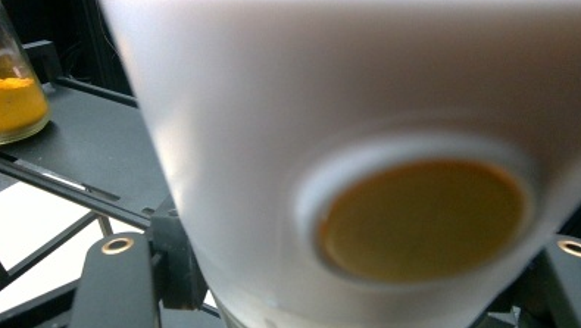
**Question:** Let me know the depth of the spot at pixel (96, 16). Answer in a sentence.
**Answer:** Looking through the camera, the spot at pixel (96, 16) is about 59.1 inches away.

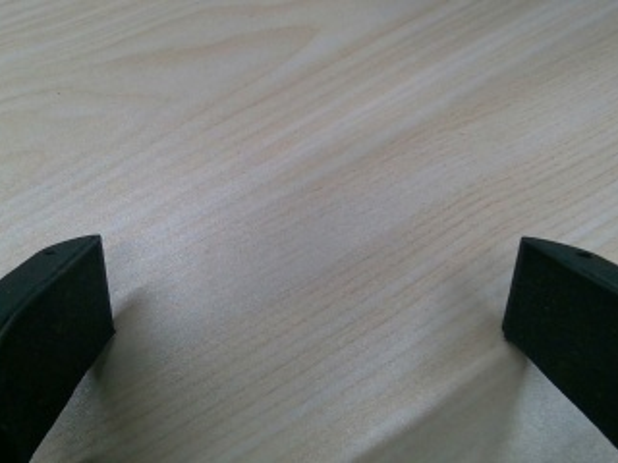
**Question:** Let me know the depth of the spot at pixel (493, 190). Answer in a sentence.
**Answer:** Looking through the camera, the spot at pixel (493, 190) is about 5.9 inches away.

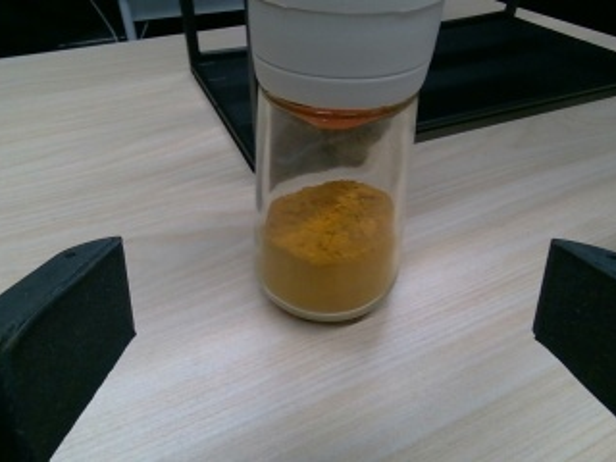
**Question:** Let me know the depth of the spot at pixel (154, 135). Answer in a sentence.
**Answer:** Looking through the camera, the spot at pixel (154, 135) is about 10.8 inches away.

